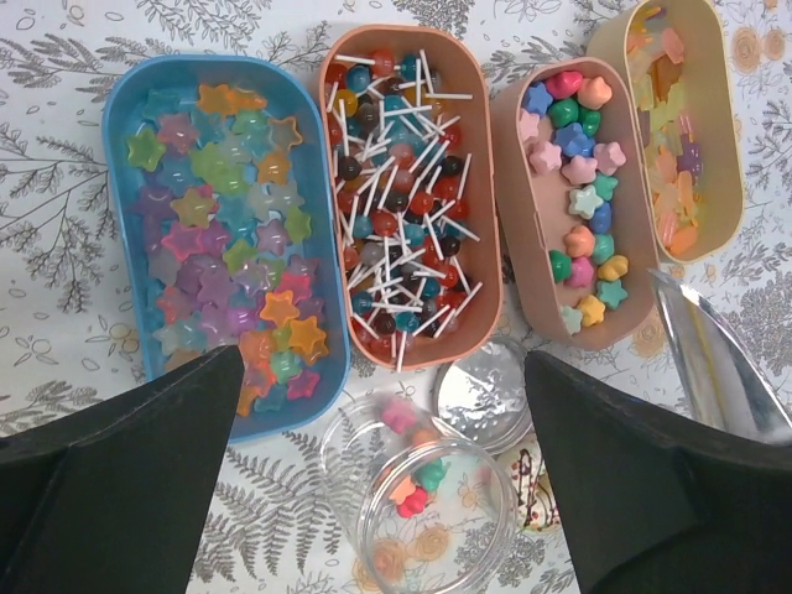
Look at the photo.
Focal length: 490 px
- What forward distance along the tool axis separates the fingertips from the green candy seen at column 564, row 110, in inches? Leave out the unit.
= 9.2
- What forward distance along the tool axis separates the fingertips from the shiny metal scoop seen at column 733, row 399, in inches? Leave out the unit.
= 1.3
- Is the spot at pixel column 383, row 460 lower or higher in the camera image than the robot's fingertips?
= lower
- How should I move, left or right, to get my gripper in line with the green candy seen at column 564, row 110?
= right
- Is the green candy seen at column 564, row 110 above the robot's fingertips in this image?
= yes
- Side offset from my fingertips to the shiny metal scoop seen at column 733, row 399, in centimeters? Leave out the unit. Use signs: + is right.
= +17.1
